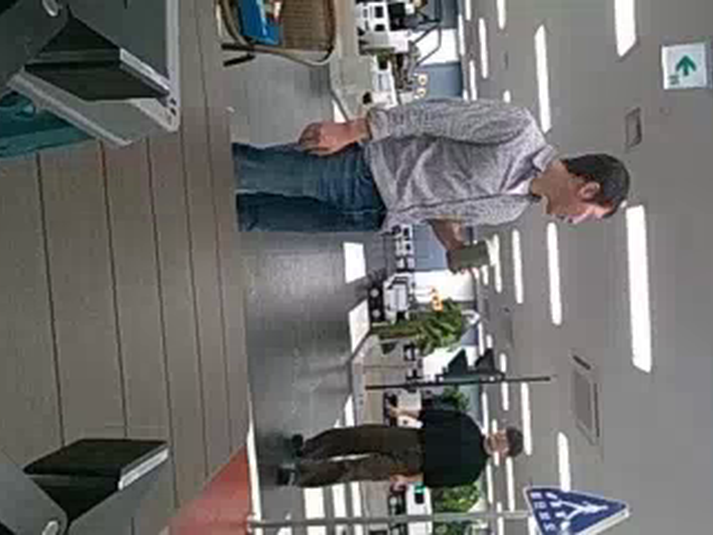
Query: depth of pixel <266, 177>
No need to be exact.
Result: roughly 1.7 meters
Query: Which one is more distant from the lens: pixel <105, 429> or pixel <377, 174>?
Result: pixel <377, 174>
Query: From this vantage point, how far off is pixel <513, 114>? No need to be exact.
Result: roughly 1.6 meters
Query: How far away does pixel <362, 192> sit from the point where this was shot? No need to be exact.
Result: roughly 1.7 meters
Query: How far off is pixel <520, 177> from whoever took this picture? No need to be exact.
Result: roughly 1.6 meters
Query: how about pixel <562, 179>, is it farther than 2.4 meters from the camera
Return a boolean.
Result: false
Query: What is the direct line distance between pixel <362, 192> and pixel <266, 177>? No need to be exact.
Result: roughly 0.3 meters
